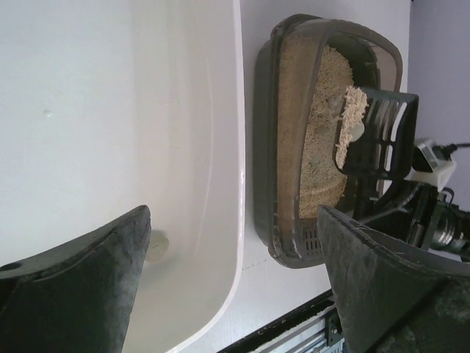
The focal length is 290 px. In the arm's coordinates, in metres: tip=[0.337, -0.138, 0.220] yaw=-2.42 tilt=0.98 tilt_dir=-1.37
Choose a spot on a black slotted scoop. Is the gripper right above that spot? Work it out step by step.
Black slotted scoop: pixel (380, 154)
Going straight down, the gripper lands at: (125, 184)
Gap right in the image ~ 0.298 m
Gap up in the image ~ 0.031 m
Image right, in the arm's axes = (cos(yaw), sin(yaw)) = (cos(-2.42), sin(-2.42)) = (-0.751, -0.661)
Image up, in the arm's axes = (-sin(yaw), cos(yaw)) = (0.661, -0.751)
Move = gap right * image right + gap up * image up = 0.298 * (-0.751, -0.661) + 0.031 * (0.661, -0.751) = (-0.203, -0.220) m
New position = tip + move = (0.337, -0.138) + (-0.203, -0.220) = (0.134, -0.358) m
Length of the move = sqrt((-0.203)**2 + (-0.220)**2) = 0.299 m
Lined up (within 0.02 m)? 0.299 >= 0.02, so no
